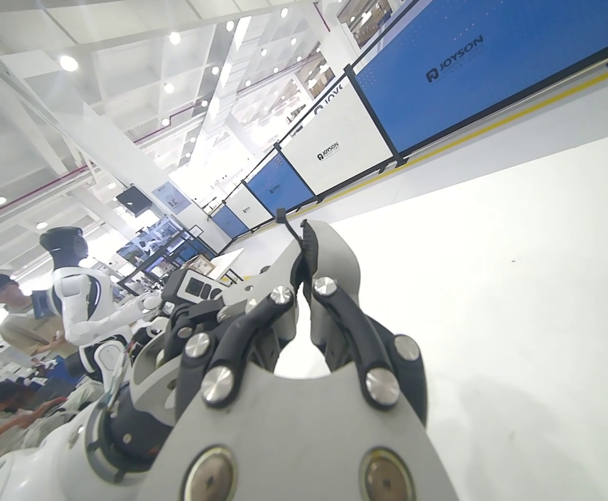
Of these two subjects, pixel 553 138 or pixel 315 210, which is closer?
pixel 553 138

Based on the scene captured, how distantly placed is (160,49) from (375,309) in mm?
5935

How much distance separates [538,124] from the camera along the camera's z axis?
1410mm

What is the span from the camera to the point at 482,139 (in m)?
1.696

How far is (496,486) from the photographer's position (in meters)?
0.151

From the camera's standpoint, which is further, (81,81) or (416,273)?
(81,81)

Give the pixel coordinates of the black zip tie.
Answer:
(283, 220)

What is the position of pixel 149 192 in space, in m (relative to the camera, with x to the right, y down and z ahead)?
(-3.263, -1.018, 4.378)

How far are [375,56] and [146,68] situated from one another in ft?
15.524

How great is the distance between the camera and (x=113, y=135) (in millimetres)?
3902

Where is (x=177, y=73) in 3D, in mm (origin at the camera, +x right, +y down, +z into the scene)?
(-2759, -3589, 4478)

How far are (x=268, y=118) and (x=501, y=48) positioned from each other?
5.169m

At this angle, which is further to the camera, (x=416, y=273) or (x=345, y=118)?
(x=345, y=118)

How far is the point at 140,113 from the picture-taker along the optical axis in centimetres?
460.2

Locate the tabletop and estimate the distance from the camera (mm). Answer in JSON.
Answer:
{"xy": [475, 246], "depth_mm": 304}

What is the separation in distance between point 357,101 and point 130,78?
15.194 feet

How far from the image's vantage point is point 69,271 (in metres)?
1.251

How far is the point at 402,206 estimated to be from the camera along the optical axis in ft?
1.683

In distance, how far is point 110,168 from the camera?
3.921 metres
